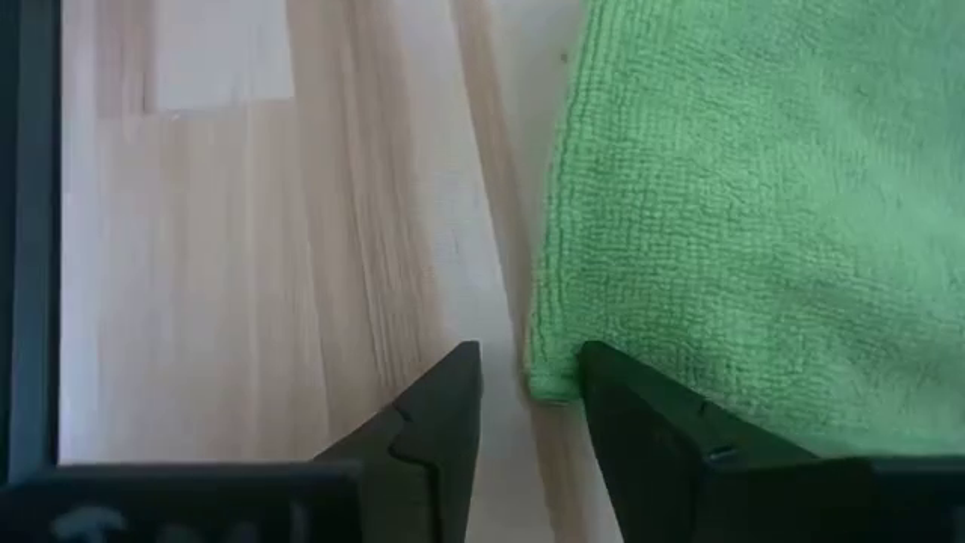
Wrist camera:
- How far must the fingertips go to be at the lime green towel @ 741,227? Tell me briefly.
- The straight-line distance between the gripper tips and the lime green towel @ 741,227 is 2.1 inches.
